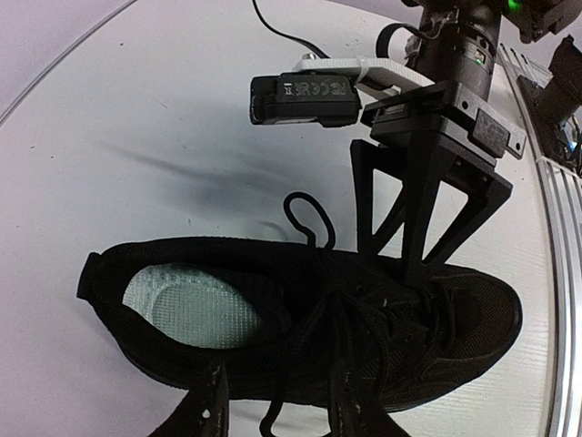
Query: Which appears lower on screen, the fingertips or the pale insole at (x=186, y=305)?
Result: The fingertips are lower in the 2D image.
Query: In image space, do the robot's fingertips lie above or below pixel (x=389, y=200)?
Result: In the photo, the robot's fingertips are below pixel (x=389, y=200).
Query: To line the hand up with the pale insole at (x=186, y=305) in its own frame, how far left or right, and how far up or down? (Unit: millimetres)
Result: You'd move 55 millimetres to the left and 31 millimetres down.
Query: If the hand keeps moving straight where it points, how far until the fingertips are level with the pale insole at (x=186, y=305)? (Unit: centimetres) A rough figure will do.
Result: 6 centimetres from the fingertips.
